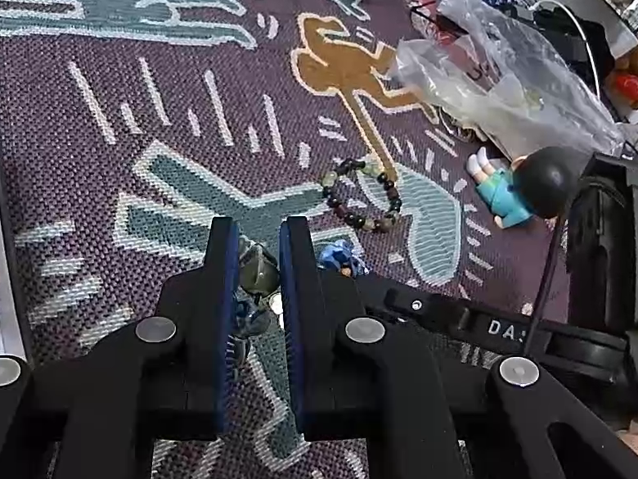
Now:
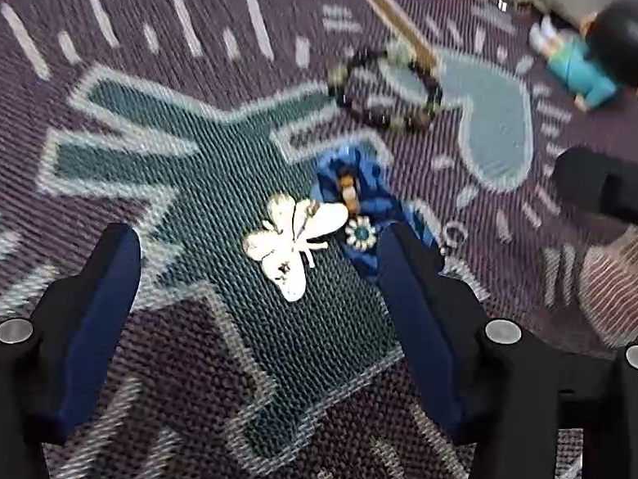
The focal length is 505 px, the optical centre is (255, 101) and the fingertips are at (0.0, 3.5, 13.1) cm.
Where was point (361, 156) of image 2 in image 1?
[348, 250]
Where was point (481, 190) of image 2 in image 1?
[420, 282]
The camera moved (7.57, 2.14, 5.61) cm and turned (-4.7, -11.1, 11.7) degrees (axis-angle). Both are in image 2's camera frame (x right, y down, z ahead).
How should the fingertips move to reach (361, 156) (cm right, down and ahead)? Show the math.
Match in image 1: (348, 250)
Lens distortion: small
Without the rotation = (348, 250) rotated by (4.7, 11.1, -11.7) degrees = (477, 181)
Shift in x = 477 - 361 = 116 px
Pixels from centre = 477 - 255 = 222 px
Depth = (focal length · move right - pixels from centre · move ahead) / shift = (505 · 7.57 - 222 · 5.61) / 116 = (3822.85 - 1245.42) / 116 = 2577.43 / 116 = 22.2 cm
Right of the camera = (x - centre x) · depth / focal length = (361 - 255) · 22.2 / 505 = 4.7 cm
Down from the camera = (y - centre y) · depth / focal length = (156 - 101) · 22.2 / 505 = 2.4 cm
Offset = (right, down, depth) - fingertips = (4.7, 2.4, 22.2) - (0.0, 3.5, 13.1) = (4.7, -1.1, 9.1) cm
If I closed now, would that point be between the fingertips? no
